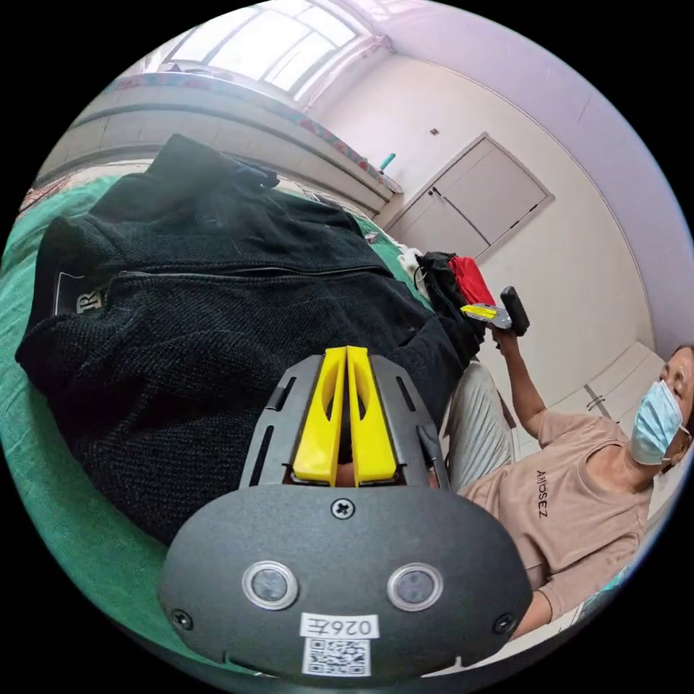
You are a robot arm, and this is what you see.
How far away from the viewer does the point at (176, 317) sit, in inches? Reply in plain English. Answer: The camera is separated from the point at (176, 317) by 5.3 in.
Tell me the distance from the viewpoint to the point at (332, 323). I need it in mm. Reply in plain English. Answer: The range from the camera to the point at (332, 323) is 286 mm.
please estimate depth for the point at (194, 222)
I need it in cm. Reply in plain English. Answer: In camera coordinates, the point at (194, 222) has a depth of 20.2 cm.
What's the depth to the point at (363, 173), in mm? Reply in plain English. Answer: From the lens, the point at (363, 173) is about 1470 mm away.
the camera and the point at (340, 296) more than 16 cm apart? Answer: Yes
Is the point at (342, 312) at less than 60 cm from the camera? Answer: Yes
